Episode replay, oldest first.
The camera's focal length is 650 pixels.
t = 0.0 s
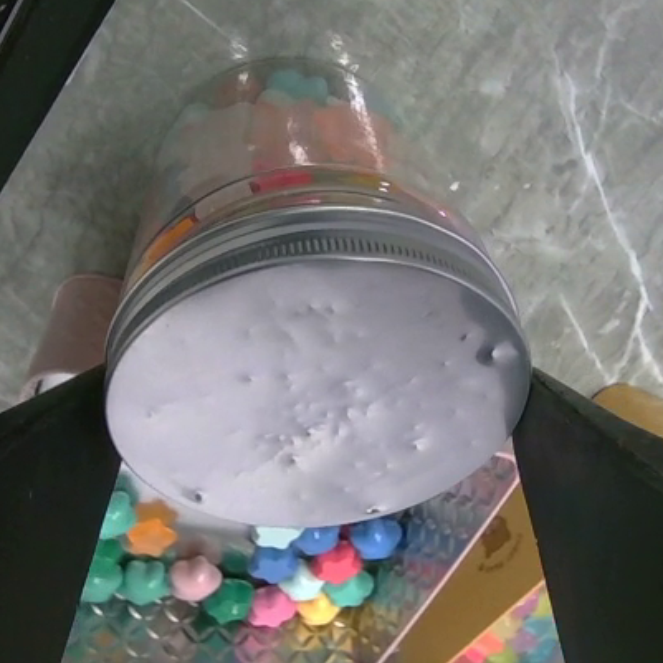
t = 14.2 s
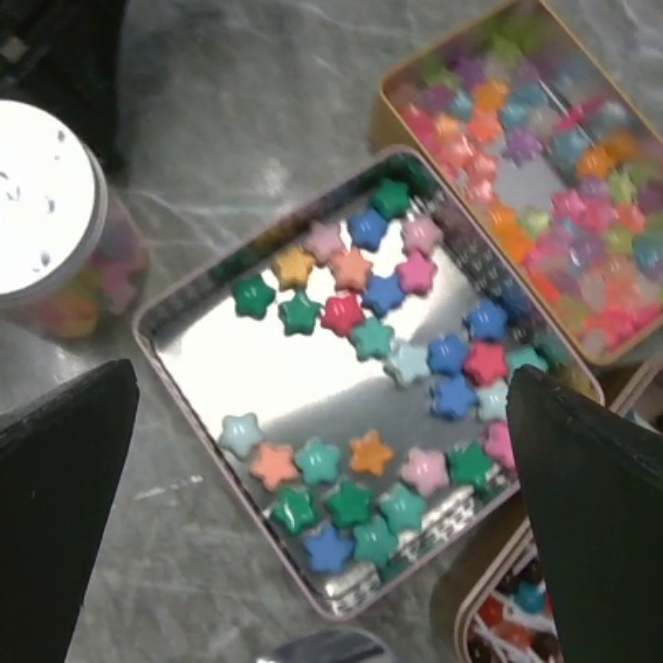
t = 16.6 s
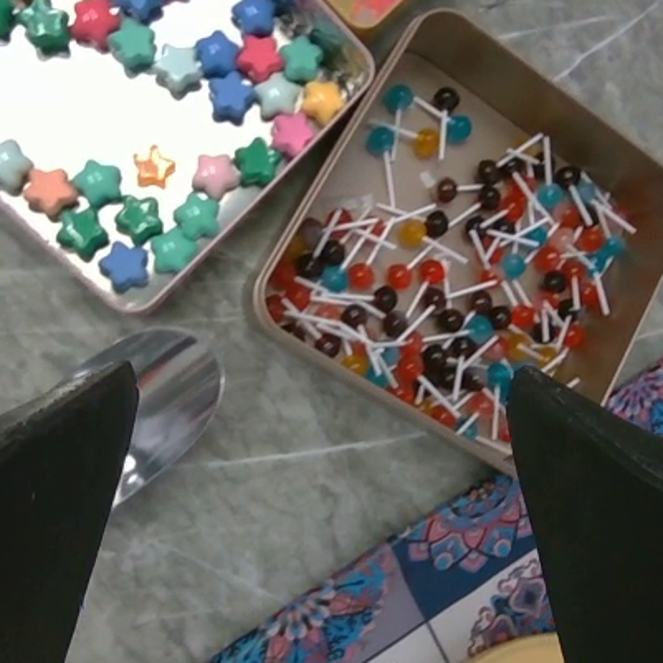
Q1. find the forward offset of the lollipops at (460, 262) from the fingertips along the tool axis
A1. 0.171 m

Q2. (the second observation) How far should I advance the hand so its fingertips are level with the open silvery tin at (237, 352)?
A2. 0.122 m

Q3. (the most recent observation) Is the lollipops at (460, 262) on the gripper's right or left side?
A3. Right

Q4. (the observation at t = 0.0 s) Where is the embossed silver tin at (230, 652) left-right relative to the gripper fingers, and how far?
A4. 0.048 m left

